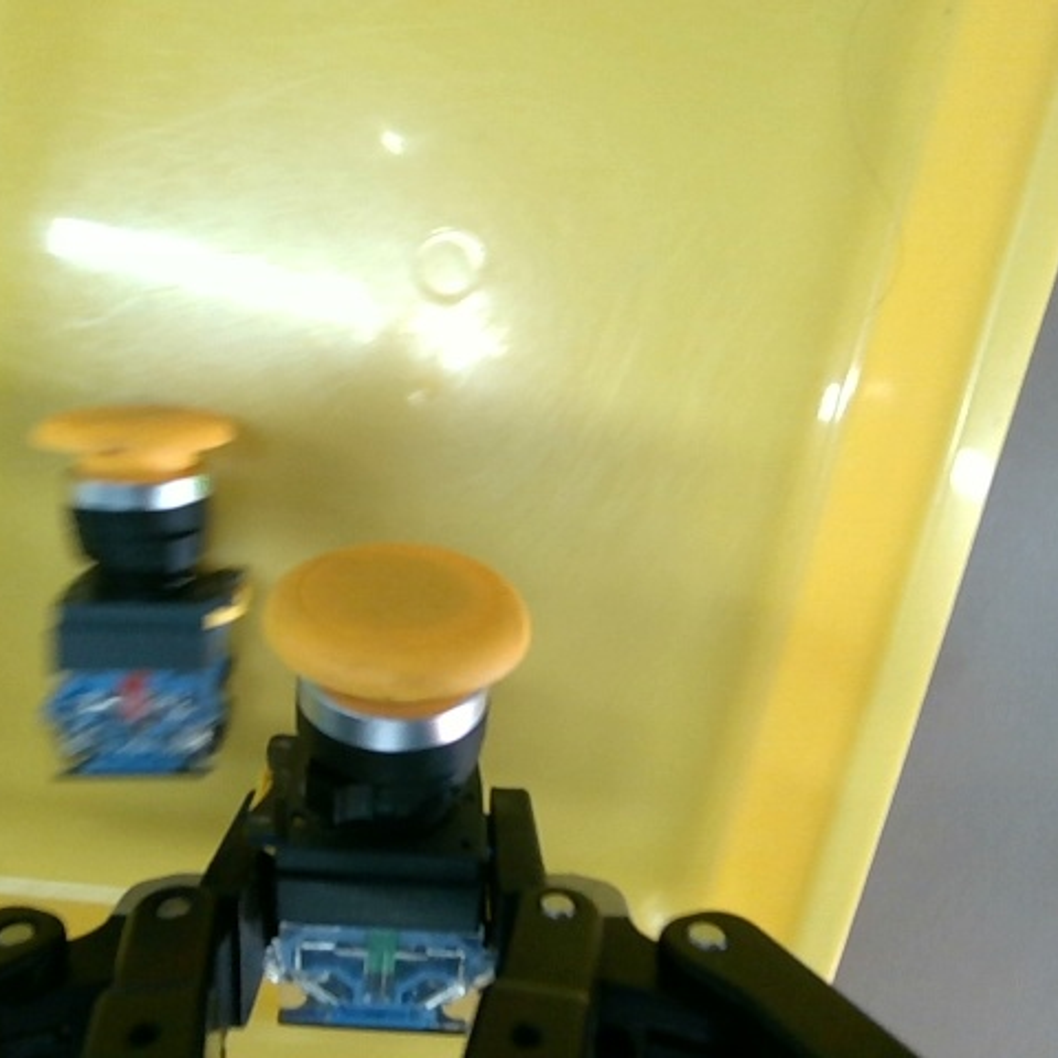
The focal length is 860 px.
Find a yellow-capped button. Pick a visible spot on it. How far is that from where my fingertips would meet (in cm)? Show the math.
Where the fingertips would meet: pixel (392, 843), depth: about 16.4 cm
Yellow-capped button: pixel (402, 629), depth: about 12.9 cm
Ahead = object depth - fingertip depth = 12.9 - 16.4 = -3.5 cm
Right of the fingertips: about 0.4 cm
Down from the fingertips: about -4.5 cm
Total distance = sqrt(ahead^2 + right^2 + down^2) = sqrt((-3.5)^2 + 0.4^2 + (-4.5)^2) = 5.7 cm
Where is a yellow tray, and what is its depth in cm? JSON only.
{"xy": [642, 307], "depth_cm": 20.6}
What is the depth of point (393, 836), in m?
0.130
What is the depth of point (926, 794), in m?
0.243
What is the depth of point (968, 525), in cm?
20.1
